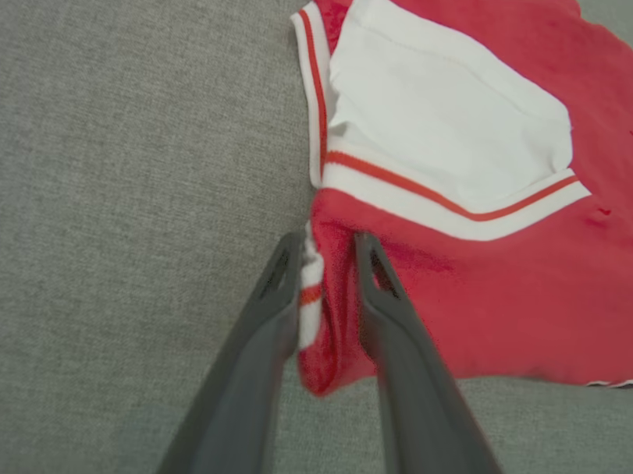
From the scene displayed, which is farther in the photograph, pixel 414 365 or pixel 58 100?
pixel 58 100

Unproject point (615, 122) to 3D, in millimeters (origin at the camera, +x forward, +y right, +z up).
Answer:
(228, 186, 71)

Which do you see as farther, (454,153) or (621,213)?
(621,213)

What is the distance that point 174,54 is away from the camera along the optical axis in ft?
0.471

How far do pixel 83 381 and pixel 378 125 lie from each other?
14.0 cm

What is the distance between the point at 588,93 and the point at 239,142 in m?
0.219

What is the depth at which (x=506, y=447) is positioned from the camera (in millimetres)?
163

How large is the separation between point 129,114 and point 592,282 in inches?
8.47

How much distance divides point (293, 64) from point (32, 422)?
15.8cm

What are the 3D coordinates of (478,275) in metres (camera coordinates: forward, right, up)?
(0.156, 0.067, -0.016)

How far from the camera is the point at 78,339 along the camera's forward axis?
117 millimetres

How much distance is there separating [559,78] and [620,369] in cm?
16.4

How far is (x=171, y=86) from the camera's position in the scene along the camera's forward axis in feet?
0.461

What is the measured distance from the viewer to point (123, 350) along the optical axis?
4.76 inches

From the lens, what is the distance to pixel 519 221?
0.560 ft

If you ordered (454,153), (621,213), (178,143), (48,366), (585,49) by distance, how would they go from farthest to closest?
(585,49)
(621,213)
(454,153)
(178,143)
(48,366)

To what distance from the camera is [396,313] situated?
76 mm

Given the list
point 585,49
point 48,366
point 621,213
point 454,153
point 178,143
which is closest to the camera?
point 48,366

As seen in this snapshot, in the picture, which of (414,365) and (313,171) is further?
(313,171)

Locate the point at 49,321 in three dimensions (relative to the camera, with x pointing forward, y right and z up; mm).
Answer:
(115, -82, -26)

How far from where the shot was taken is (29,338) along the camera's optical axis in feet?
0.371

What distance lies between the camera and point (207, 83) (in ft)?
0.478
